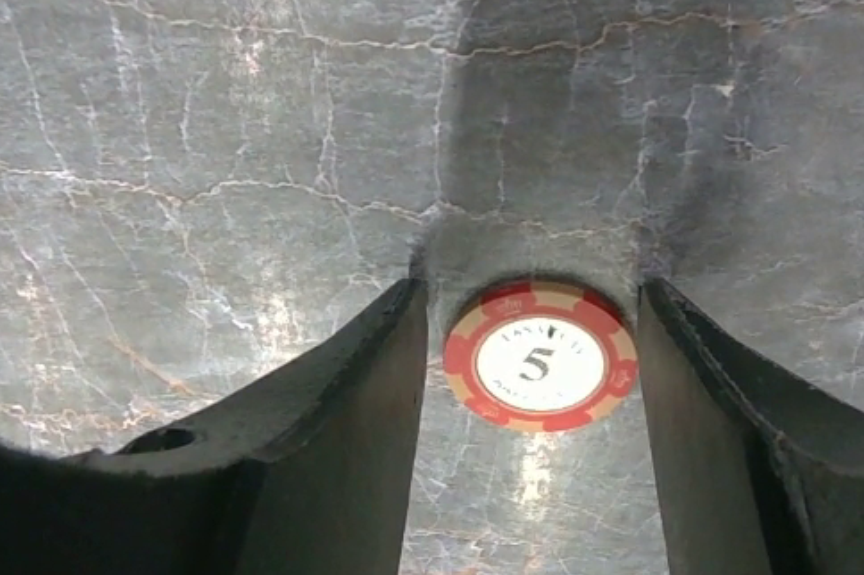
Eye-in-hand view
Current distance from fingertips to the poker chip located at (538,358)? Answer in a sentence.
The Euclidean distance from the gripper fingertips to the poker chip located at (538,358) is 1.4 cm.
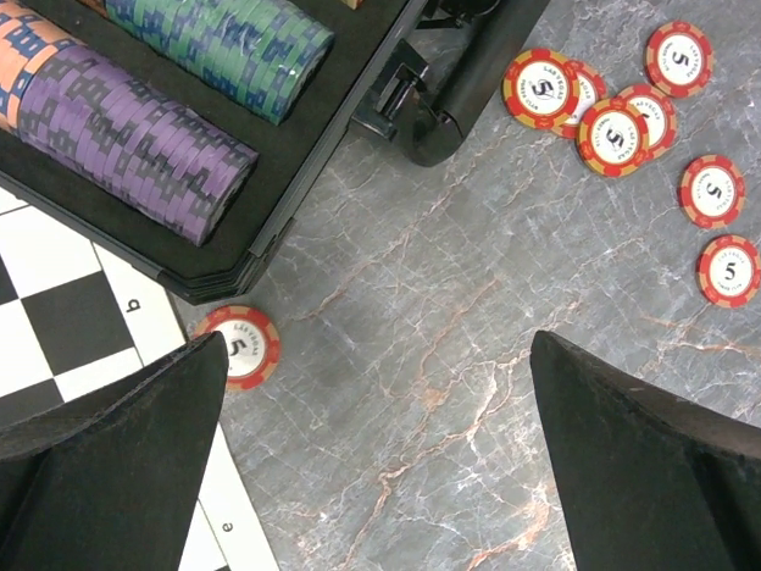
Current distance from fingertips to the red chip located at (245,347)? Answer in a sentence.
The Euclidean distance from the gripper fingertips to the red chip located at (245,347) is 11.5 cm.
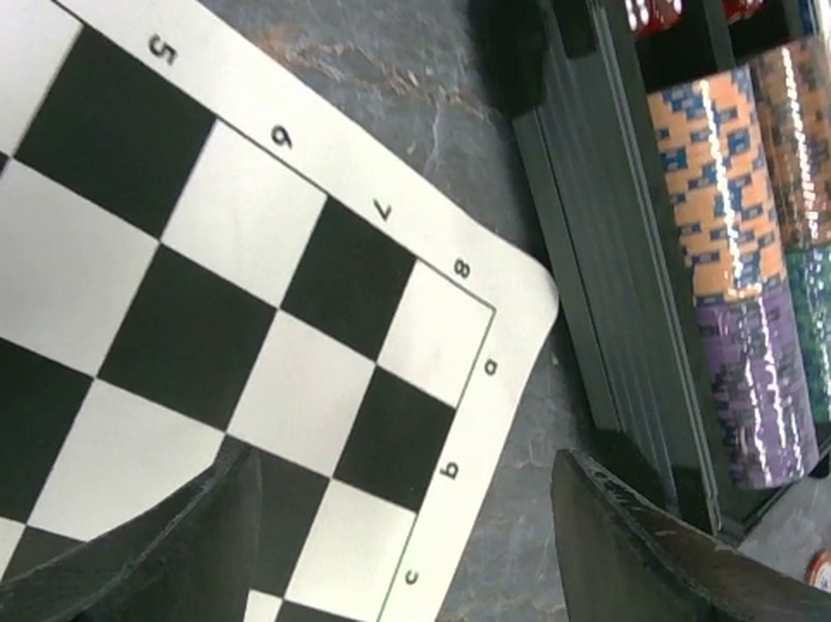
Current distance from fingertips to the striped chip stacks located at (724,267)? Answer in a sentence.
The Euclidean distance from the gripper fingertips to the striped chip stacks located at (724,267) is 13.7 cm.
